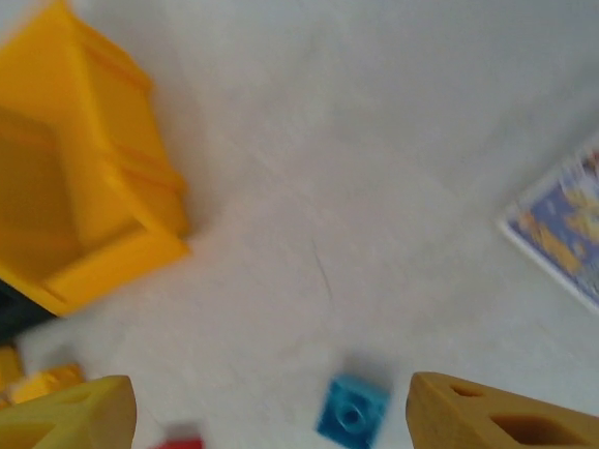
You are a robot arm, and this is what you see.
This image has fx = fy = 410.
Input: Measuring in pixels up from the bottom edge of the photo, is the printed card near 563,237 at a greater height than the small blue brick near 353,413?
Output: yes
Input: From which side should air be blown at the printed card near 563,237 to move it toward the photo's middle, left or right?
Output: right
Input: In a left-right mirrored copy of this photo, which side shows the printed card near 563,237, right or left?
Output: left
